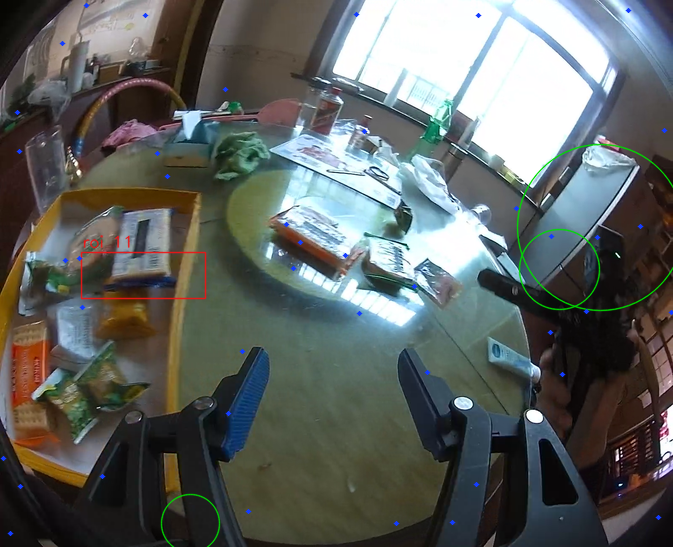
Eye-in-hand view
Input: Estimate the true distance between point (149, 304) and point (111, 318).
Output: 1.5 inches.
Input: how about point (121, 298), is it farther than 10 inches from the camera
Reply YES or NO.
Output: NO.
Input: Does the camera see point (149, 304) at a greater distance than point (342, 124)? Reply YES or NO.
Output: NO.
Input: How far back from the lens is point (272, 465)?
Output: 7.6 inches.
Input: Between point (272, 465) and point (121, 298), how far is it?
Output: 8.0 inches.
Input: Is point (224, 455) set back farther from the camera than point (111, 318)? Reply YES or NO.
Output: NO.
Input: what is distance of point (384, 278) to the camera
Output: 14.2 inches.
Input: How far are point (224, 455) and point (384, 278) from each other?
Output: 12.7 inches.
